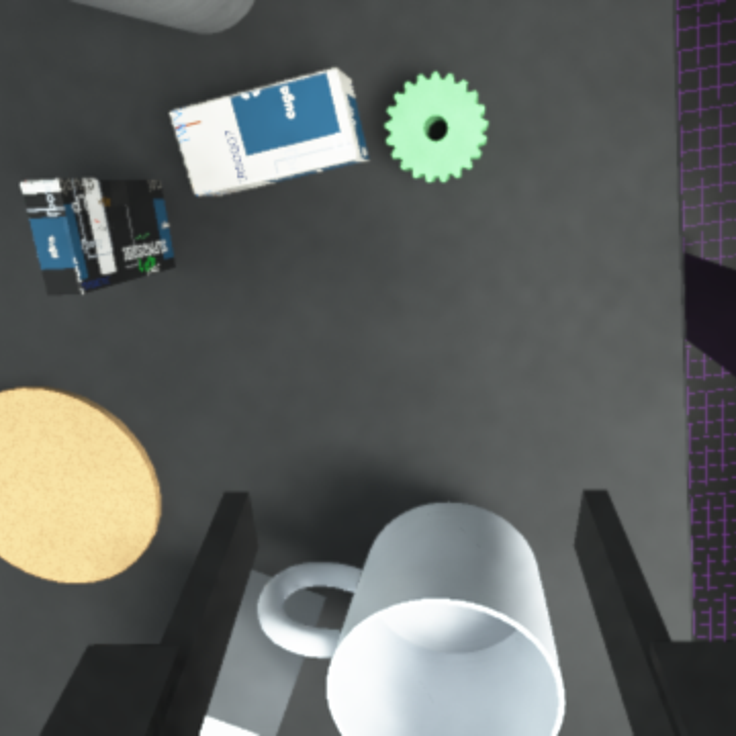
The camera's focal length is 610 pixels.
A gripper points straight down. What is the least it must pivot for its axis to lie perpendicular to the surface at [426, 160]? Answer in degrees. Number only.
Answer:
0
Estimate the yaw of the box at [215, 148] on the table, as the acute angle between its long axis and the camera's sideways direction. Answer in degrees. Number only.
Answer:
14
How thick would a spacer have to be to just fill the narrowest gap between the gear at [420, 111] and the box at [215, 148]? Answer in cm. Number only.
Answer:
1.0
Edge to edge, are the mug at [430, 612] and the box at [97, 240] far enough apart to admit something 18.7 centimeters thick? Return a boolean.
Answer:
False
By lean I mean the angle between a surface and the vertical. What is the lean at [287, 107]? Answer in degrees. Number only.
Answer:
90
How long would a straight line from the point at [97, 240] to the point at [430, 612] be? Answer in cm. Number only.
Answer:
21.0
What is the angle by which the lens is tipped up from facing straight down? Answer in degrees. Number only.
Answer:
20
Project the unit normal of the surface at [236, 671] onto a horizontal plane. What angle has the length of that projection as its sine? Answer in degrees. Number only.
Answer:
90
